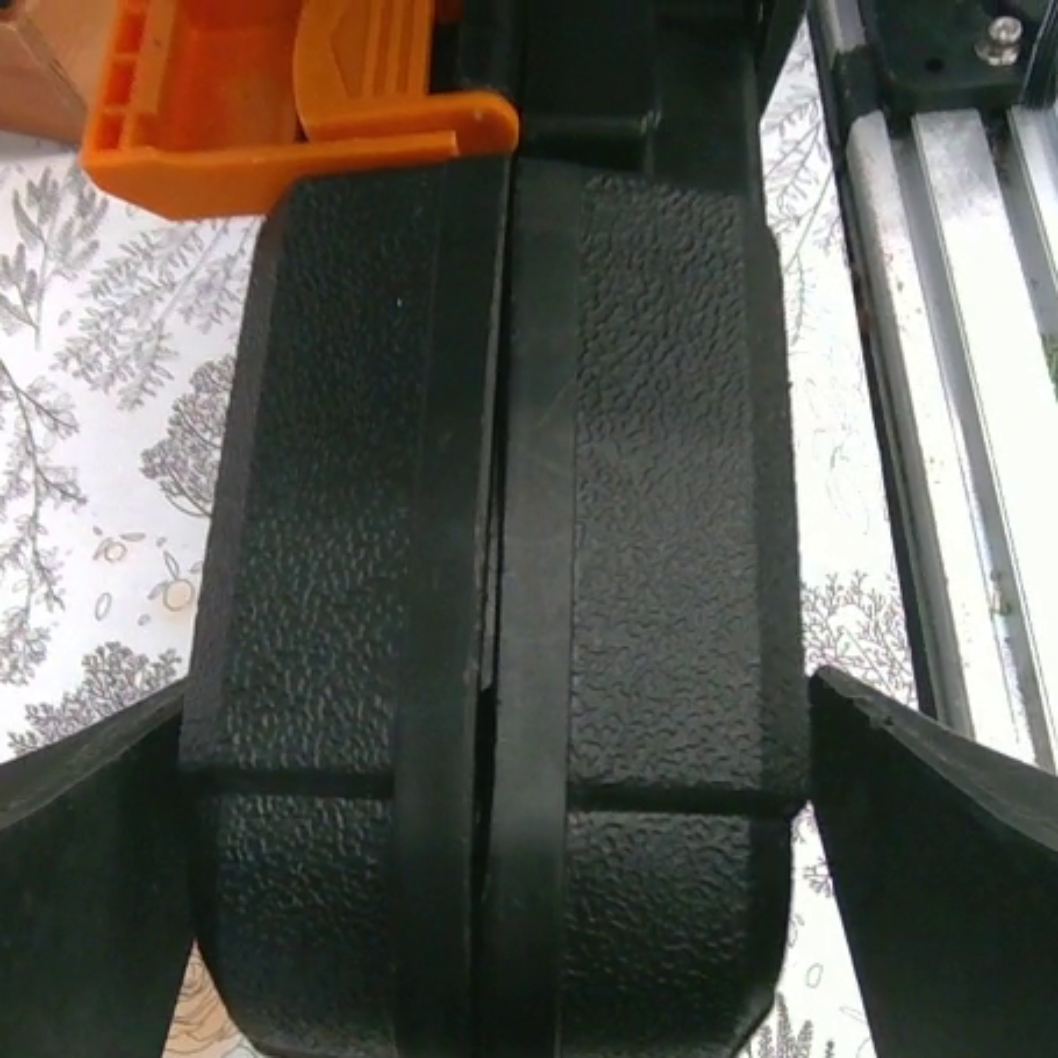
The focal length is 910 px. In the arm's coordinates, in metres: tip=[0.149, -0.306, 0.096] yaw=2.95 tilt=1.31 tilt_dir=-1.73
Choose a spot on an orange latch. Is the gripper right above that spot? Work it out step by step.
Orange latch: at (229, 98)
Where the gripper would land: (519, 682)
Gap right in the image ≈ -0.034 m
Gap up in the image ≈ 0.065 m
Image right, in the arm's axes = (cos(yaw), sin(yaw)) = (cos(2.95), sin(2.95)) = (-0.982, 0.190)
Image up, in the arm's axes = (-sin(yaw), cos(yaw)) = (-0.190, -0.982)
Move = gap right × image right + gap up × image up = -0.034 × (-0.982, 0.190) + 0.065 × (-0.190, -0.982) = (0.021, -0.070) m
Goal = tip + move = (0.149, -0.306) + (0.021, -0.070) = (0.170, -0.376) m
Distance to move = √(0.021² + (-0.070)²) = 0.073 m
Lined up (within 0.02 m)? 0.073 ≥ 0.02, so no
